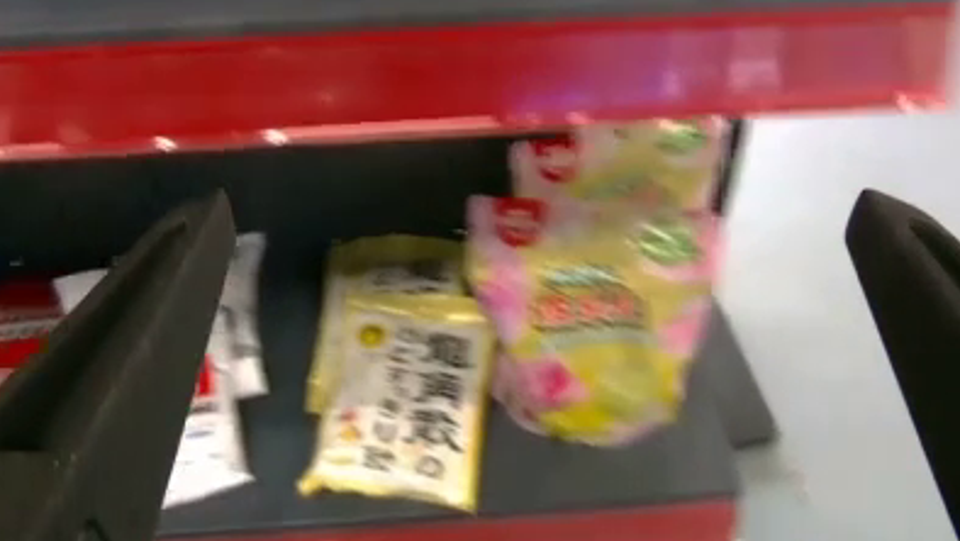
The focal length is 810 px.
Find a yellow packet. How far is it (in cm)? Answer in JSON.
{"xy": [405, 393], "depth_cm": 66.0}
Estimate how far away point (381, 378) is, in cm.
66.8
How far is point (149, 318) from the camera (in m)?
0.097
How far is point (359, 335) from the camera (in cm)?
69.7
